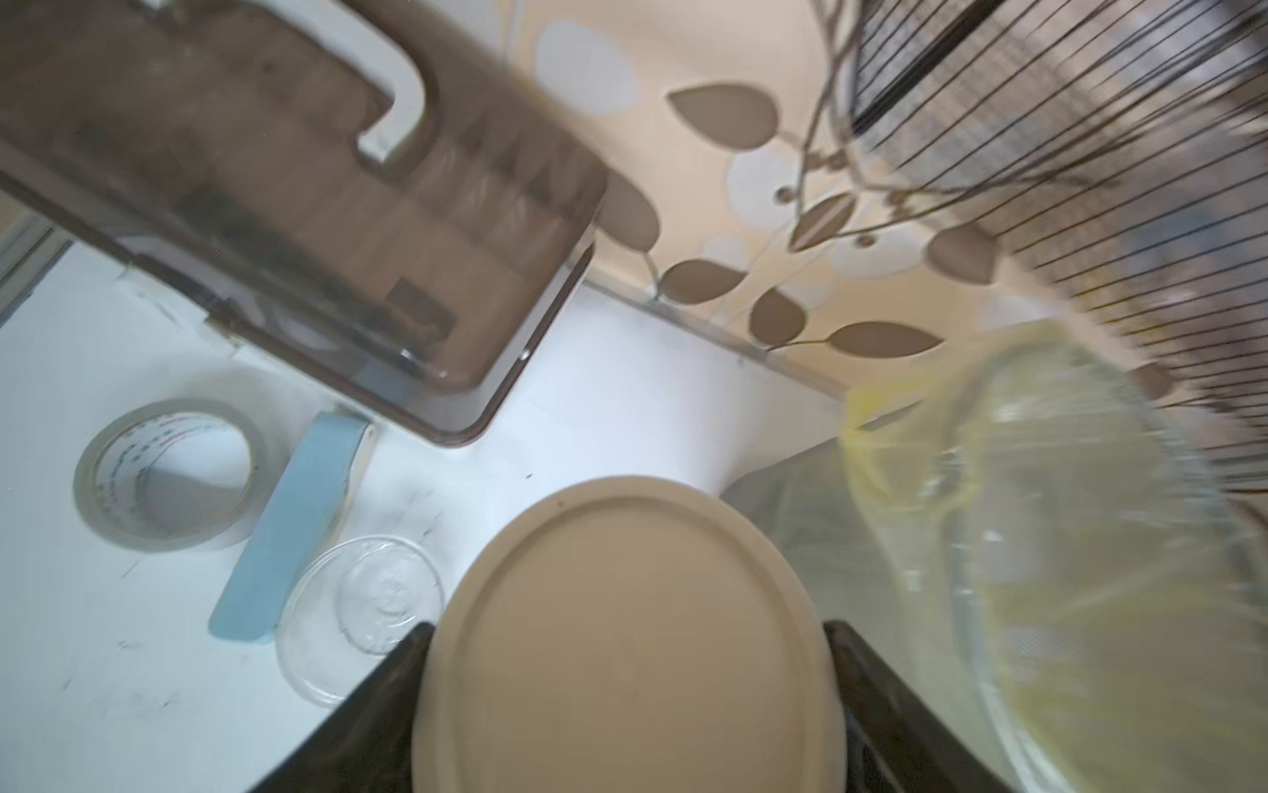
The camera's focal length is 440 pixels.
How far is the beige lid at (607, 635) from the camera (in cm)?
8.1
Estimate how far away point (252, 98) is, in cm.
21.0
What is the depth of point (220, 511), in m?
0.320
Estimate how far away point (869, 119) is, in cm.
31.2
